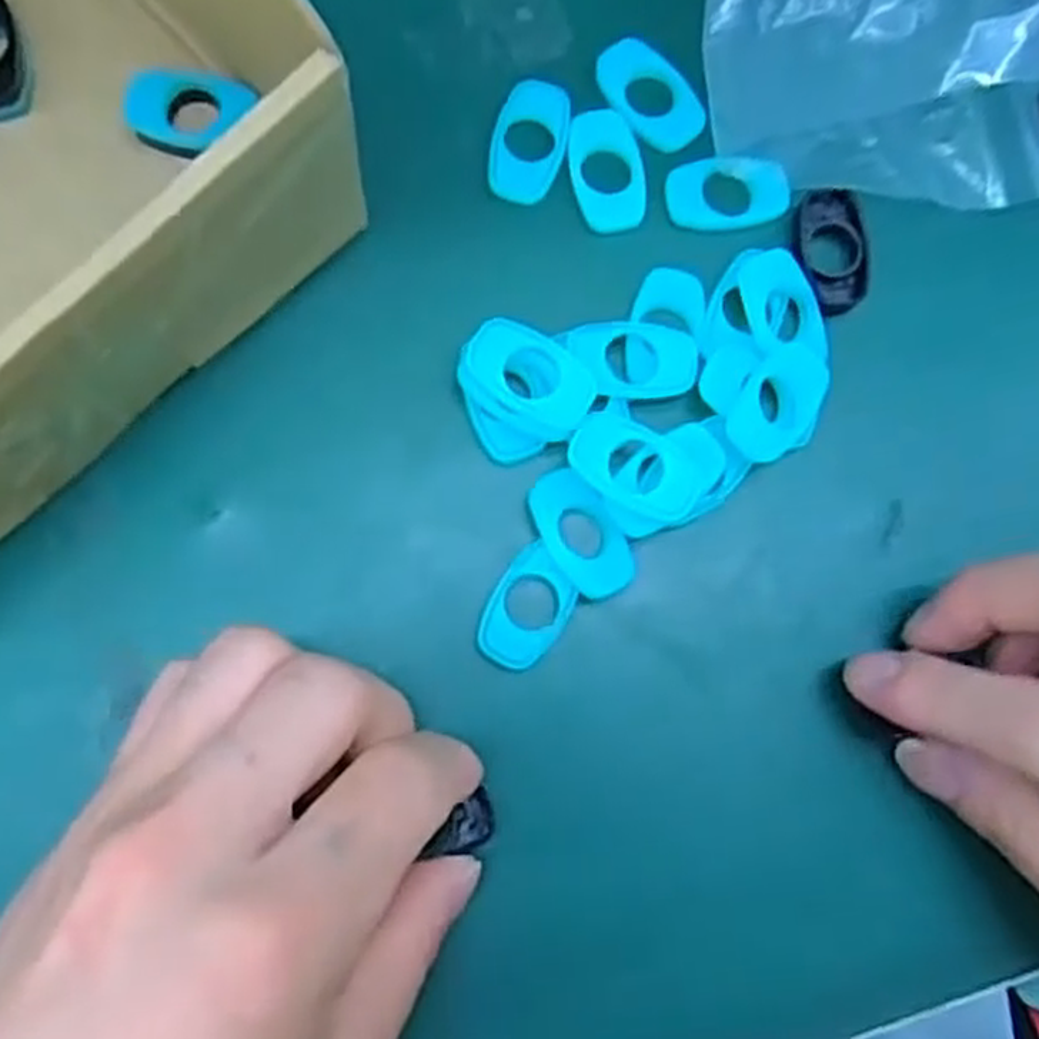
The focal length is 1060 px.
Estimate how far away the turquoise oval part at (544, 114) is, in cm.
27.7
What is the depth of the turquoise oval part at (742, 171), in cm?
27.7
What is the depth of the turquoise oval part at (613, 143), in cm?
27.7
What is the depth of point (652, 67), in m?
0.280
